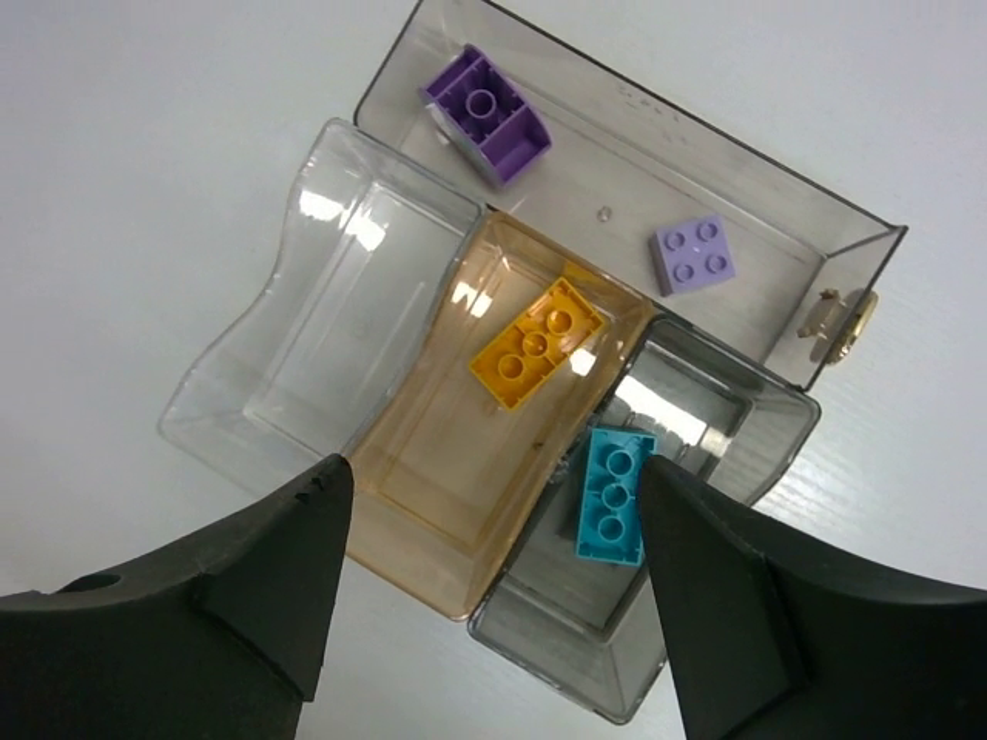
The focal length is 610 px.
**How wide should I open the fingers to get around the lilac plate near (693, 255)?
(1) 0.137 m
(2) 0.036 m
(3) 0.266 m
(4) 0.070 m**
(2)

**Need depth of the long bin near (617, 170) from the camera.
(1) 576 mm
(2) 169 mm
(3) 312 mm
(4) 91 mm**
(3)

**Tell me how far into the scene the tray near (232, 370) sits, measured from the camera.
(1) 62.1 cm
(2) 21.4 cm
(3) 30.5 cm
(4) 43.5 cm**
(3)

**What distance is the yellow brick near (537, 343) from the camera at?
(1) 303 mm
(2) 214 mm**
(1)

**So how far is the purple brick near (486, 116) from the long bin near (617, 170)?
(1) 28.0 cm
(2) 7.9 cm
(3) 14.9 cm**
(2)

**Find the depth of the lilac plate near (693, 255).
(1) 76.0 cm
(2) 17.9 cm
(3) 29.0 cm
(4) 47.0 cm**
(3)

